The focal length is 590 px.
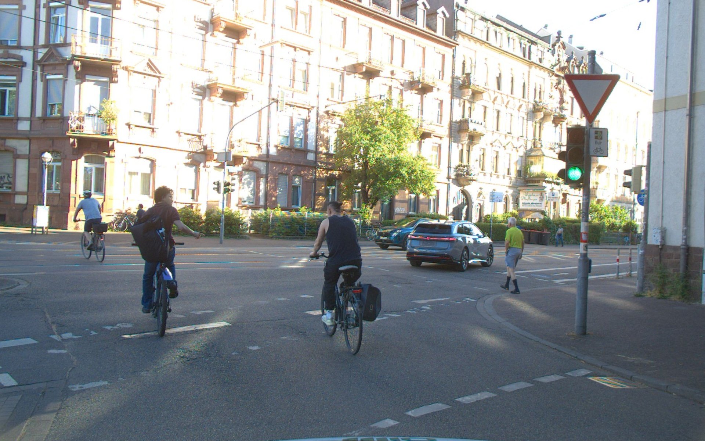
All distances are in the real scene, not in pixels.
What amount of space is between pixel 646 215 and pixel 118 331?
11.2 metres

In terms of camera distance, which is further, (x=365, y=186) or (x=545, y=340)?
(x=365, y=186)

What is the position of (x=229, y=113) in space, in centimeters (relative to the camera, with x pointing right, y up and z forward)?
(-773, 594, 3566)

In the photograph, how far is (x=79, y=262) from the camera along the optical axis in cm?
1495

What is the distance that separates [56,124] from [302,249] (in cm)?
1507

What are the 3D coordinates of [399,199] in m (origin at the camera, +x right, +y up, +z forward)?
(3.23, 1.29, 46.40)

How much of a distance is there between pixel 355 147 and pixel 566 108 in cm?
3397

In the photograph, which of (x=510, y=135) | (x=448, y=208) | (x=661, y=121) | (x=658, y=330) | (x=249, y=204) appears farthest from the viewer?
(x=510, y=135)

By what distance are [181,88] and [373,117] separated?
1286 cm

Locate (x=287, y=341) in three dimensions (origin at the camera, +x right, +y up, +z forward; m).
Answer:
(-0.88, -1.47, 7.34)

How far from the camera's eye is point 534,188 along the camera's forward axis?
168 ft

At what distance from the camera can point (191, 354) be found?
21.5 ft

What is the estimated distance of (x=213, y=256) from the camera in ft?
63.6

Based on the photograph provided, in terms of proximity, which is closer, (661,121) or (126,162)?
(661,121)

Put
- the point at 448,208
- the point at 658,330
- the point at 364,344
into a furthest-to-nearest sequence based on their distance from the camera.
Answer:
the point at 448,208
the point at 658,330
the point at 364,344

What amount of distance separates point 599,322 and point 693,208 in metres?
4.18

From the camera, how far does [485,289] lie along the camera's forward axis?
14.9 m

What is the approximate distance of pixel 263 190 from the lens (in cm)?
3741

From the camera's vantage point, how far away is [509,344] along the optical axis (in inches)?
315

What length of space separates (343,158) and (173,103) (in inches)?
458

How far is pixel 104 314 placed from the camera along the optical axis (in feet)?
27.3

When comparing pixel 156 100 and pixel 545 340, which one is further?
pixel 156 100

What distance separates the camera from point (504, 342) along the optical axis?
27.3ft
